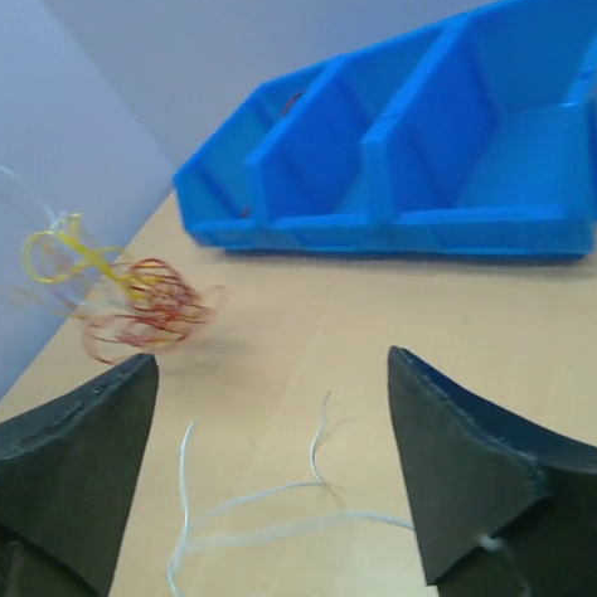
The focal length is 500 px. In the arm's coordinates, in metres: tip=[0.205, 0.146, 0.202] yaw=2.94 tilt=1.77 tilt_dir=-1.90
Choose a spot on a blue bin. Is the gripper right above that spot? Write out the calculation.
Blue bin: pixel (471, 134)
Spot straight below the gripper: (479, 595)
Error right in the picture ≈ 0.126 m
Error up in the picture ≈ 0.356 m
Picture right, in the arm's axes = (cos(yaw), sin(yaw)) = (cos(2.94), sin(2.94)) = (-0.980, 0.200)
Picture up, in the arm's axes = (-sin(yaw), cos(yaw)) = (-0.200, -0.980)
Move = error right · picture right + error up · picture up = 0.126 · (-0.980, 0.200) + 0.356 · (-0.200, -0.980) = (-0.195, -0.324) m
Goal = tip + move = (0.205, 0.146) + (-0.195, -0.324) = (0.010, -0.178) m
Length of the move = √((-0.195)² + (-0.324)²) = 0.378 m
Lined up (within 0.02 m)? 0.378 ≥ 0.02, so no
